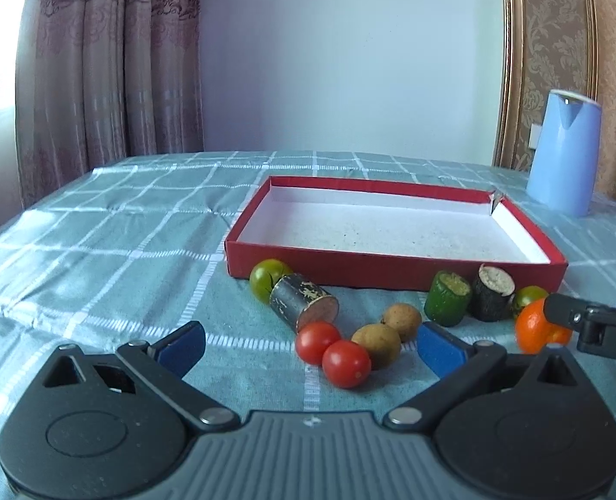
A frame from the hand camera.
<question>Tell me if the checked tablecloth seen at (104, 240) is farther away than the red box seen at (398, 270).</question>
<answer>yep</answer>
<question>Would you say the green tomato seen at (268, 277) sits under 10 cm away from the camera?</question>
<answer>nope</answer>
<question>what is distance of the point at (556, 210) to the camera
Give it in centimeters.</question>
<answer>Maybe 46.2 cm.</answer>
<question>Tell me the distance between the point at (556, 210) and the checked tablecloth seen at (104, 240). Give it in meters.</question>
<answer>I'd say 0.710 m.</answer>
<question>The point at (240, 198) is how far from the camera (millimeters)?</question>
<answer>The camera is 427 mm from the point at (240, 198).</answer>
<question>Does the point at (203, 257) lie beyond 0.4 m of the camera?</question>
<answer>nope</answer>
